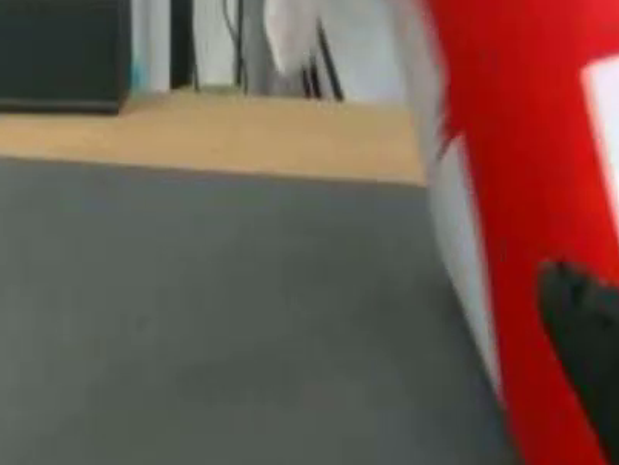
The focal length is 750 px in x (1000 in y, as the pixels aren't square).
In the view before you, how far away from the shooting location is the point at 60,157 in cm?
61.0

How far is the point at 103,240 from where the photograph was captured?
47.3cm

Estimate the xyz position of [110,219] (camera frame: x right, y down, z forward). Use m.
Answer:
(-0.138, -0.007, 0.503)

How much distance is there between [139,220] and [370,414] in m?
0.230

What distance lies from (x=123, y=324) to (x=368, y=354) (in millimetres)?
127

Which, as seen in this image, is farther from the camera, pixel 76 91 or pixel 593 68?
pixel 76 91

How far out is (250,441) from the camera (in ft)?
1.039

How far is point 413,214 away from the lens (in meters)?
0.549

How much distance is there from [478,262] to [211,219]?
304 mm

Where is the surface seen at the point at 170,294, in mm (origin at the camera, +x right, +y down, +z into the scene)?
(-80, 27, 421)

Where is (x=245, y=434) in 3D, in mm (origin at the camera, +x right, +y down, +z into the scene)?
(-28, 65, 321)

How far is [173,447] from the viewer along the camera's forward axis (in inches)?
12.18

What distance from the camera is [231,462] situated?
303 mm

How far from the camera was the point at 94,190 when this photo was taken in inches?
21.73

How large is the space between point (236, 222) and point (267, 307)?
11.0 centimetres

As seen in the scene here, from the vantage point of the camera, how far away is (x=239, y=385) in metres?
0.353

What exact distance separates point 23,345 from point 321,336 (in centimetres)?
15.3

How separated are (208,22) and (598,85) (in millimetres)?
1881

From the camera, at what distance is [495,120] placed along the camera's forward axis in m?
0.224
